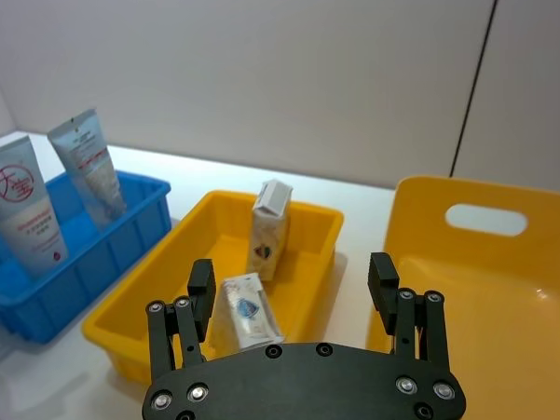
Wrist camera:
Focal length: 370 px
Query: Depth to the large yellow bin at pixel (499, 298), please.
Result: 41.4 centimeters.
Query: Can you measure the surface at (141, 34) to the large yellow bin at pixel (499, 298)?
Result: 64.4 centimeters.
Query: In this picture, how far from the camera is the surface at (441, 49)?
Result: 46.4 centimeters.
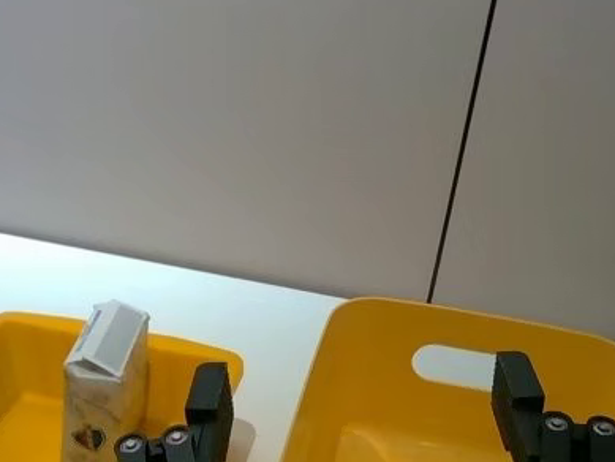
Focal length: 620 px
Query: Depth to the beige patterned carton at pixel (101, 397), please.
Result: 34.3 centimeters.
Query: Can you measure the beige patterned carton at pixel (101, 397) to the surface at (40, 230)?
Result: 35.5 centimeters.
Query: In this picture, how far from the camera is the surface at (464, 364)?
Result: 53.0 centimeters.
